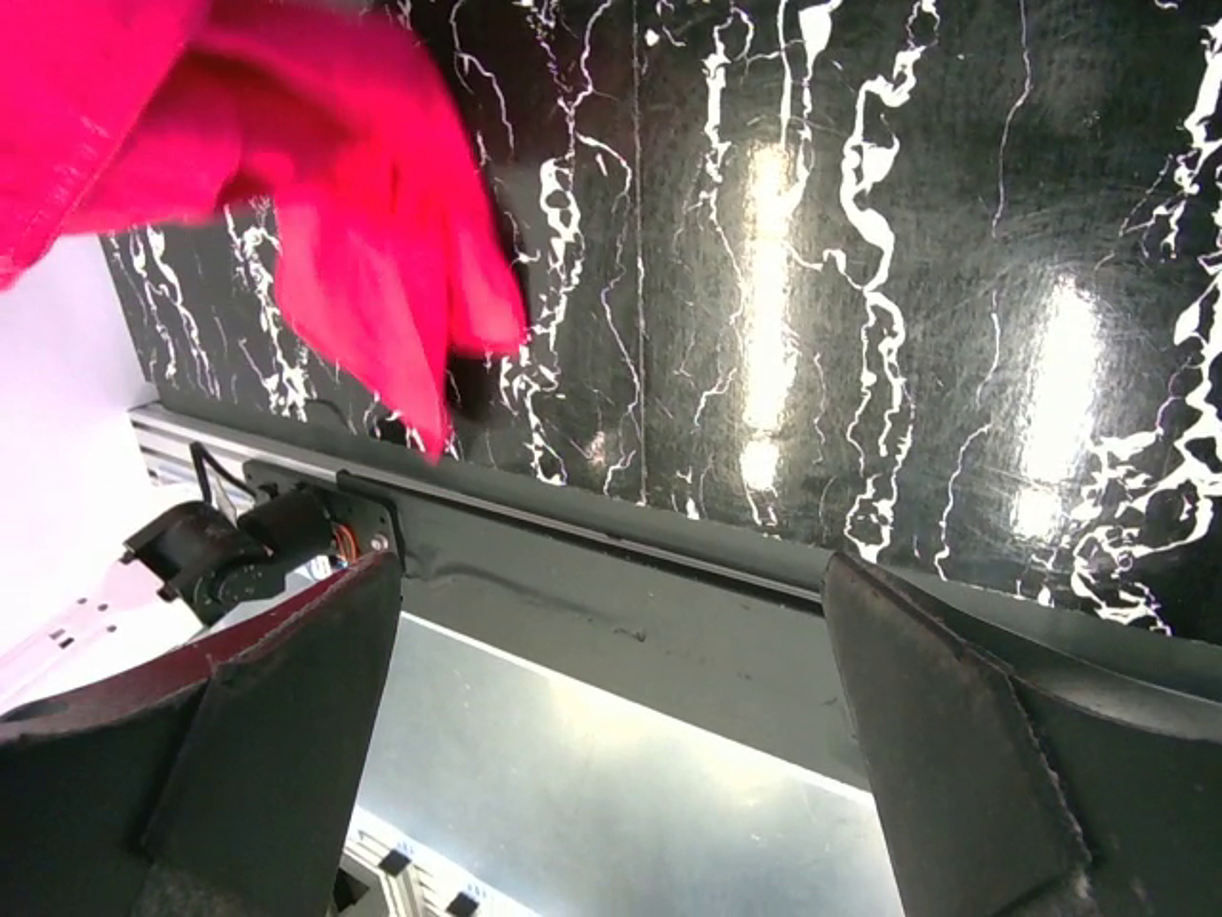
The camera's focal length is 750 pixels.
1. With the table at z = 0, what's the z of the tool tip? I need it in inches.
9.9 inches
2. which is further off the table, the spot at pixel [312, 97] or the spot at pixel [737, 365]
The spot at pixel [312, 97]
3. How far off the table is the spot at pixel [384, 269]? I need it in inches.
1.2 inches
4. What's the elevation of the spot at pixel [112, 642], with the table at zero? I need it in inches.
7.9 inches
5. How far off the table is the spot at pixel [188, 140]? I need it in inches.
7.0 inches
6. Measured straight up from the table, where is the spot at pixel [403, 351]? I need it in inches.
1.3 inches
